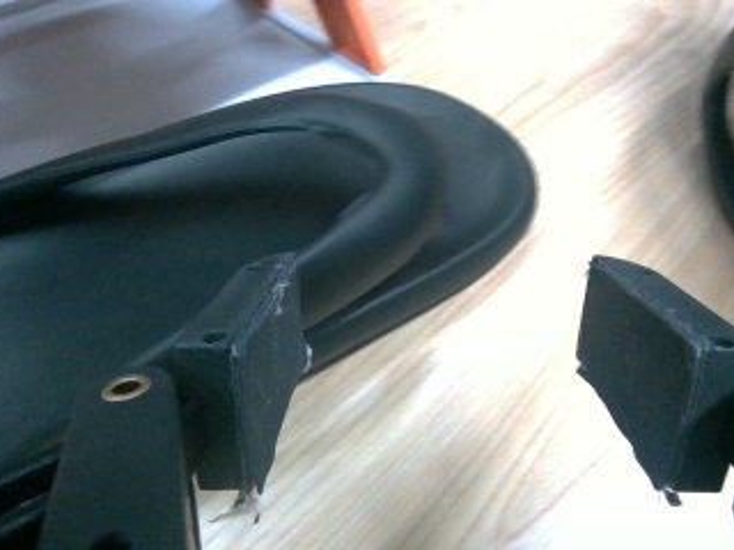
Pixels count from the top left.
[request] What is the depth value of pixel (8, 503)? Roughly is fine. Spell it out.
[reply] thirteen centimetres
[request] Does pixel (352, 42) sit beyond the 13 centimetres mark from the camera? Write 1 for yes and 0 for no.
[reply] 1
[request] Who's farther from the camera here, pixel (221, 482) or pixel (370, 63)?
[reply] pixel (370, 63)
[request] How far apart, point to point, are pixel (698, 33) and pixel (370, 63)? Roughly is fine. Spell it out.
[reply] twenty-two centimetres
[request] Taking depth into account, what's the distance between pixel (324, 264) and pixel (221, 482)? Roughly is fine. Spell it out.
[reply] seven centimetres
[request] camera to pixel (698, 33) distance pls
Roughly is fine. Spell it out.
[reply] thirty-one centimetres
